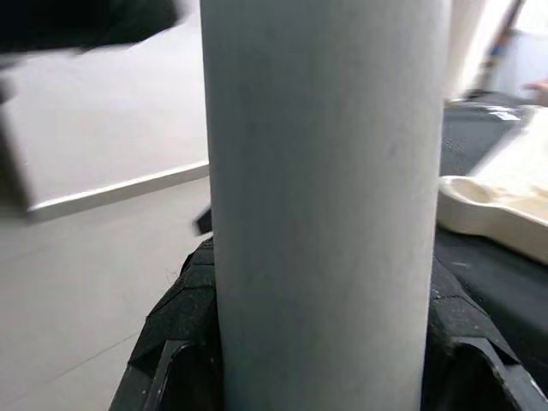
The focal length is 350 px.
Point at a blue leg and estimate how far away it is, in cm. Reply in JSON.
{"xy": [325, 205], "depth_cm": 5.2}
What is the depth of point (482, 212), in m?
0.35
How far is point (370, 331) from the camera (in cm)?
5.4
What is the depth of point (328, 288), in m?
0.05
